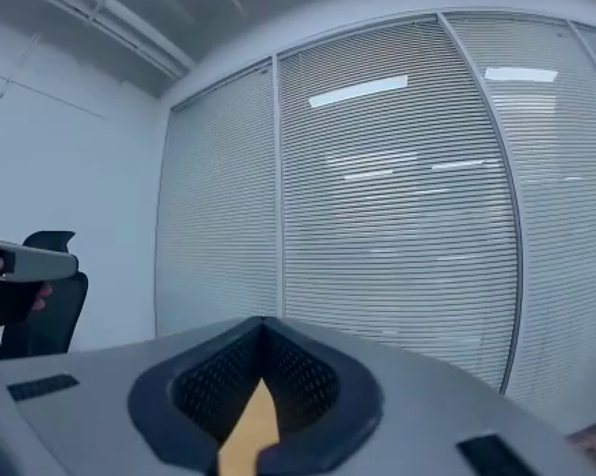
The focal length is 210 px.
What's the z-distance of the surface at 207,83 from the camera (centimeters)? approximately 128.9cm
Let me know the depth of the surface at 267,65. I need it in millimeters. approximately 1133mm
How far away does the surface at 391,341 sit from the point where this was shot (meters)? approximately 0.843m
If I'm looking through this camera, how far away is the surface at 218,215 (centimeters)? approximately 119.9cm
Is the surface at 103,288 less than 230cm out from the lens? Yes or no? yes
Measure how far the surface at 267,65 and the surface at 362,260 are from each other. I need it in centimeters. approximately 137.3cm
